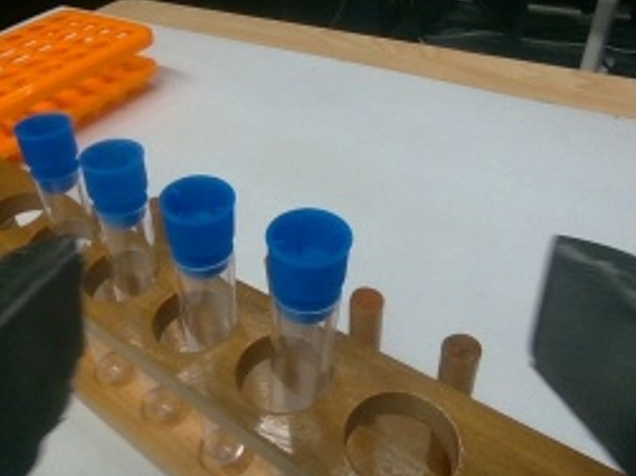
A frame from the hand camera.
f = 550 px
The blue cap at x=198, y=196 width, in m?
Roughly 0.014 m.
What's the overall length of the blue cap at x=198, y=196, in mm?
I'd guess 22 mm.
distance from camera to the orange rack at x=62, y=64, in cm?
I'd say 39.8 cm.
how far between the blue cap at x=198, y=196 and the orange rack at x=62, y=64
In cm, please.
My estimate is 32.4 cm.
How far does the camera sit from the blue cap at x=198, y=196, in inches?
Approximately 4.8 in.
